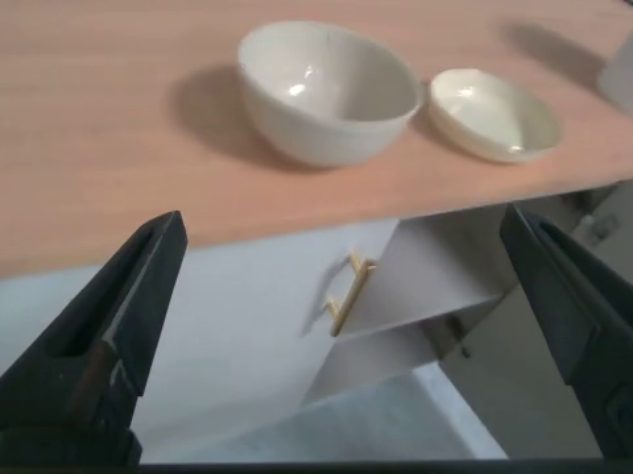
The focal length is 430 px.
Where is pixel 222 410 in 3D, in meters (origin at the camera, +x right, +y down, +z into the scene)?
(-0.144, 0.265, 0.656)

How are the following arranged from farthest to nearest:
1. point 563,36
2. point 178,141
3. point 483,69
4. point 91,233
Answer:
point 563,36
point 483,69
point 178,141
point 91,233

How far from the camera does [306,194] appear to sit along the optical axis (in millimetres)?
305

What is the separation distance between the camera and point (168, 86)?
0.355 metres

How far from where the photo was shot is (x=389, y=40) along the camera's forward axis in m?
0.546

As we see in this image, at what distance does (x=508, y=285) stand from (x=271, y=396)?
18.27 inches

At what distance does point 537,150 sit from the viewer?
0.394 meters

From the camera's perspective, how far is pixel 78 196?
254 millimetres

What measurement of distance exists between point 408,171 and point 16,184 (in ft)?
0.885

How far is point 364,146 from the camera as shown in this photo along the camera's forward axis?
30.0cm

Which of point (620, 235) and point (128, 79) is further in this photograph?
point (620, 235)

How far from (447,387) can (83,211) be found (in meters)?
1.053

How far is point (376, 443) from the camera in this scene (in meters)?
0.975

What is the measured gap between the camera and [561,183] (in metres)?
0.409

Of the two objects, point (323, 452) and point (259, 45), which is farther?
point (323, 452)

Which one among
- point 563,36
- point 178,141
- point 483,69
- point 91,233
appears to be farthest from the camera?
point 563,36

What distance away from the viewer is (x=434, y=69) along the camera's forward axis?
0.518 metres

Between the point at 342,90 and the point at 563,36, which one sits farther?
the point at 563,36

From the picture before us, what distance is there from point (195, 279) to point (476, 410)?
0.827 m

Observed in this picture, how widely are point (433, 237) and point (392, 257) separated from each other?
11.2 cm

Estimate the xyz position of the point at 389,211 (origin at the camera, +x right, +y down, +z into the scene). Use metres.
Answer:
(0.055, -0.019, 0.326)

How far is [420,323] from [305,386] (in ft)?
1.310

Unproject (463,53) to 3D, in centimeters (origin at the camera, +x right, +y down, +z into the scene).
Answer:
(19.6, -24.5, 57.9)
